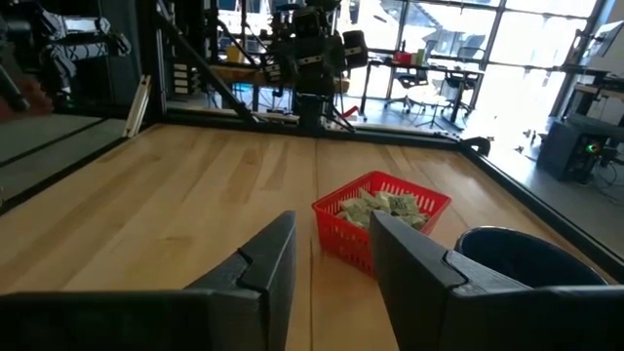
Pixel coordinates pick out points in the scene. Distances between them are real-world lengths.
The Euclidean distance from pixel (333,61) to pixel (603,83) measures 154.8 in.
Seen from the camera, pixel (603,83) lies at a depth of 123.3 in.
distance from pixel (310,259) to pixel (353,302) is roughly 2.8 in
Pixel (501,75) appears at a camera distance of 157.3 in.
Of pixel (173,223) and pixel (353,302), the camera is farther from pixel (173,223).
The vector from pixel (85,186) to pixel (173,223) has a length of 6.6 in.
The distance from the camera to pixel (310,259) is 13.8 in.
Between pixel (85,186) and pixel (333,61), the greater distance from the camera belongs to pixel (333,61).
